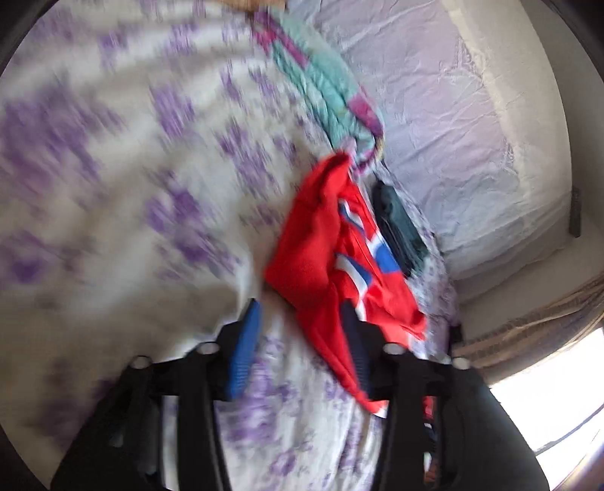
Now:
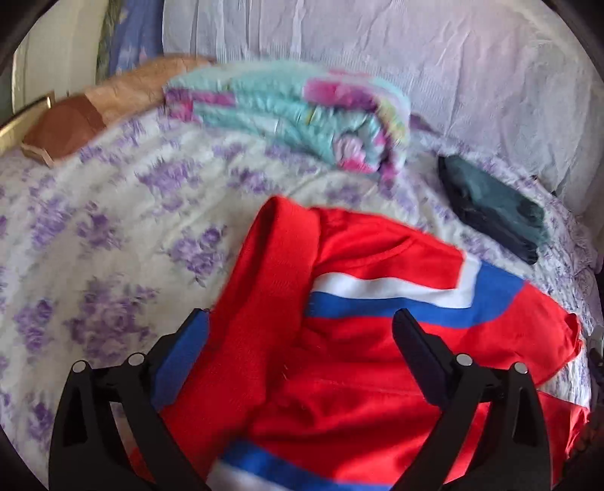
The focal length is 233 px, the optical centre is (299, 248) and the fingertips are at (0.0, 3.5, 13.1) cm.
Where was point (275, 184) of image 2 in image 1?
[313, 139]
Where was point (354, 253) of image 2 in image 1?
[350, 199]
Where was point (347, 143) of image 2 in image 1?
[351, 141]
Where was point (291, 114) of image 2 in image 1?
[332, 102]
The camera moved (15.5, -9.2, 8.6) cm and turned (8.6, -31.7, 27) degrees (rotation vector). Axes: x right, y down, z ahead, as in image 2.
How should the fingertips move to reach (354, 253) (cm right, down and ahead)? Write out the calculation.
Same point in image 1: (350, 199)
Lens distortion: small
Without the rotation = (350, 199) rotated by (-8.6, 31.7, -27) degrees = (481, 167)
Parallax in x = 481 - 354 = 127 px
Pixels from centre = 481 - 299 = 182 px
Depth = (focal length · move right - pixels from centre · move ahead) / parallax = (233 · 15.5 - 182 · 8.6) / 127 = (3611.5 - 1565.2) / 127 = 2046.3 / 127 = 16.1 cm
Right of the camera = (x - centre x) · depth / focal length = (354 - 299) · 16.1 / 233 = 3.8 cm
Down from the camera = (y - centre y) · depth / focal length = (253 - 248) · 16.1 / 233 = 0.3 cm
From the fingertips = (right, down, depth) - fingertips = (3.8, 0.3, 16.1) - (0.0, 3.5, 13.1) = (3.8, -3.2, 3.0) cm
Between the fingers? no
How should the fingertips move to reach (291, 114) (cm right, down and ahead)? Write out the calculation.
Same point in image 1: (332, 102)
Lens distortion: too large to triangulate
Estimated depth ≈ 28.3 cm
Right of the camera ≈ -1.1 cm
Down from the camera ≈ -18.4 cm
From the fingertips = (right, down, depth) - fingertips = (-1.1, -18.4, 28.3) - (0.0, 3.5, 13.1) = (-1.1, -21.9, 15.2) cm
Between the fingers? no
